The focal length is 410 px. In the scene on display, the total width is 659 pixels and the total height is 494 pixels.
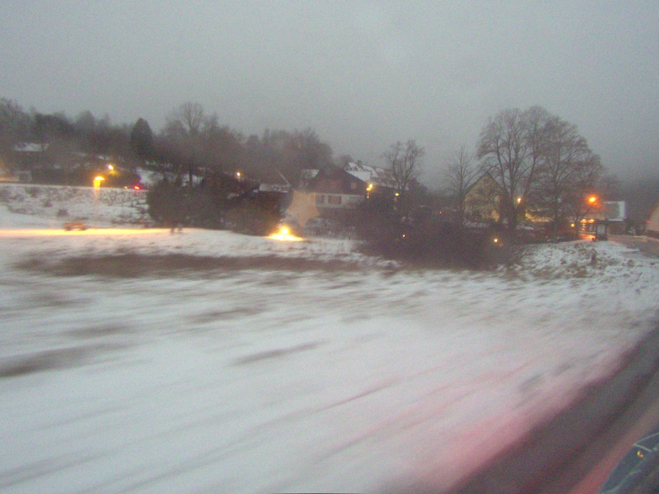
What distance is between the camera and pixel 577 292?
11483 mm

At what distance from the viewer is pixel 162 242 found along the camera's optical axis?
36.6 m

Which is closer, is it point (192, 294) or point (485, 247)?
point (192, 294)

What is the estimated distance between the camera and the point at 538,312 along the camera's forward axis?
8.68 m

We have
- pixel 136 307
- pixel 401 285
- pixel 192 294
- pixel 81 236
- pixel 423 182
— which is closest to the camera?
pixel 136 307

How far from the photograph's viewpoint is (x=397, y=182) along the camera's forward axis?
70.3 meters

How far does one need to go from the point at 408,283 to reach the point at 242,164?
175 feet

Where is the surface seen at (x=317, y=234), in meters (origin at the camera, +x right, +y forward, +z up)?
(-1.72, 58.52, 1.66)

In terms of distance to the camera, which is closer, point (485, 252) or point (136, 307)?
point (136, 307)

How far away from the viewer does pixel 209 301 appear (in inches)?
296

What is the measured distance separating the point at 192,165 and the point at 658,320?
55.9m

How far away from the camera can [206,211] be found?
52.4 metres

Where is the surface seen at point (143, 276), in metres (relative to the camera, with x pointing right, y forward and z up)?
(-5.59, 12.15, -0.85)

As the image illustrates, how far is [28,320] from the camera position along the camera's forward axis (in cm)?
532

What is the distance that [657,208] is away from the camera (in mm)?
78359

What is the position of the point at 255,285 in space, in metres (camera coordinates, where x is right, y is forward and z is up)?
(-1.93, 10.62, -0.98)

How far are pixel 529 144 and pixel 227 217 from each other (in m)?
51.7

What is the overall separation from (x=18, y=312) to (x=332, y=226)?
2153 inches

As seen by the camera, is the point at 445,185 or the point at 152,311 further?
the point at 445,185

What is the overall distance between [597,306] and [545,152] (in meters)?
57.4

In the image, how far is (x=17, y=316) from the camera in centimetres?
559

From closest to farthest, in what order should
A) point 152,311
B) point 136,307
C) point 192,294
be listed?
point 152,311
point 136,307
point 192,294

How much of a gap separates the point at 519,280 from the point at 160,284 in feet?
35.7
